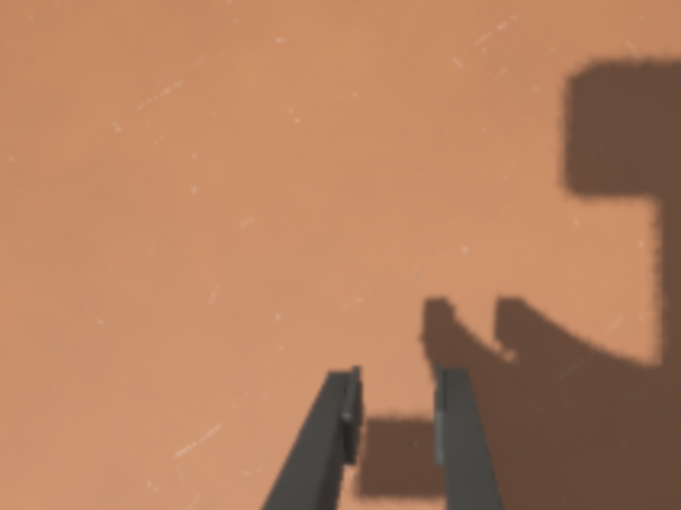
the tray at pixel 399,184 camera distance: 213 mm.
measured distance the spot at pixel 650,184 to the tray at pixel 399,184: 74 mm.
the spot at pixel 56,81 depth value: 242 mm.
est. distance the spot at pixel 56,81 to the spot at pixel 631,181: 180 mm.
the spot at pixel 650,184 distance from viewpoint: 200 mm.
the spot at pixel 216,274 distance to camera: 217 mm.
